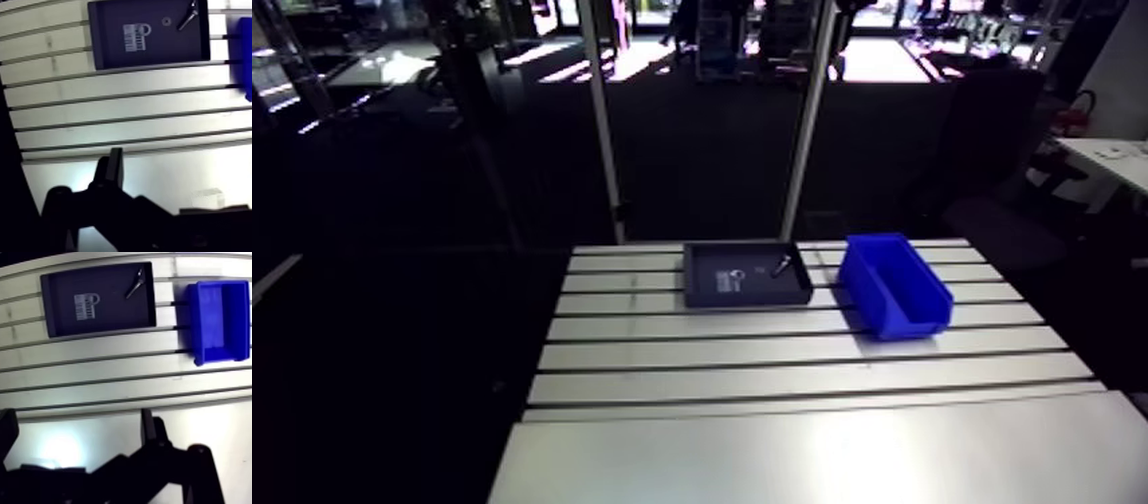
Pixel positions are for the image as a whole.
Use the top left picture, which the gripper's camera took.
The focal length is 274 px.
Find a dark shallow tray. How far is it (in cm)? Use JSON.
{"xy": [116, 17], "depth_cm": 46.6}
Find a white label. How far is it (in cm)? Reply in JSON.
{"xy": [135, 37], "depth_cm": 48.0}
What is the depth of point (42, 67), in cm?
50.2
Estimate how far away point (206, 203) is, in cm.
62.3
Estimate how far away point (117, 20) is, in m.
0.467
